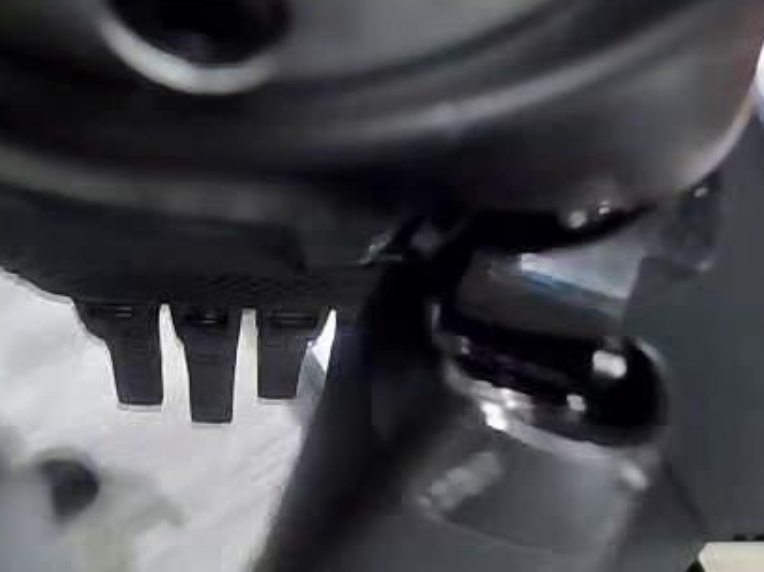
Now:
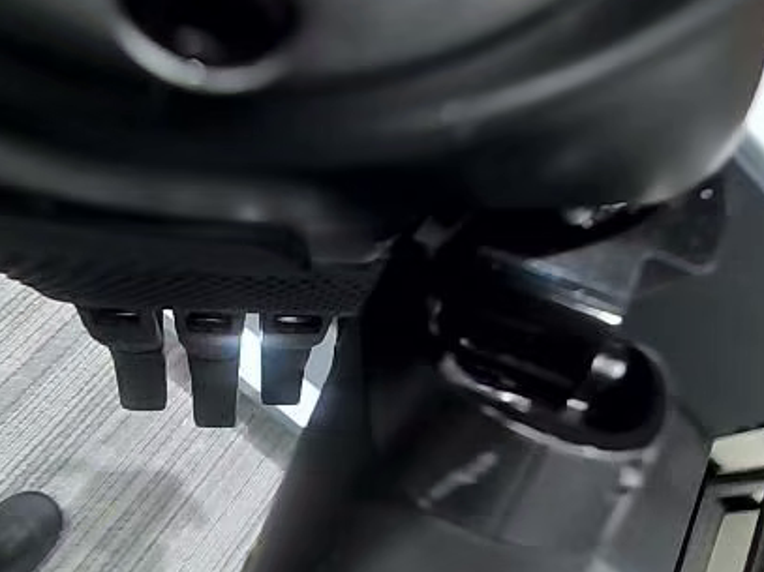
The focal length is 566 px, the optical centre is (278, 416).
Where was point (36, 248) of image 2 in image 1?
on the gripper
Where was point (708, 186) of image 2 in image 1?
on the gripper
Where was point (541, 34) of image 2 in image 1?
on the gripper
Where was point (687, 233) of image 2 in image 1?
on the gripper
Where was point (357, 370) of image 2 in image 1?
on the gripper
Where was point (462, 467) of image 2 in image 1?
on the gripper
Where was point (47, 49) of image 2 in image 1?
on the gripper
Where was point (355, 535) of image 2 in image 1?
on the gripper
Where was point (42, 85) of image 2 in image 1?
on the gripper
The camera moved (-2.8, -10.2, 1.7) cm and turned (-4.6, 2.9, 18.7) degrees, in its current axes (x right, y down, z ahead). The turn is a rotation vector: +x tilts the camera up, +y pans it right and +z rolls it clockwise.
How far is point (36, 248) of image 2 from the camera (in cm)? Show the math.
In image 1: it moves with the camera, so can't triangulate
Depth by eye ≈ 6.6 cm
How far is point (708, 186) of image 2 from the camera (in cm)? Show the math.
In image 1: it moves with the camera, so can't triangulate
Depth by eye ≈ 5.8 cm
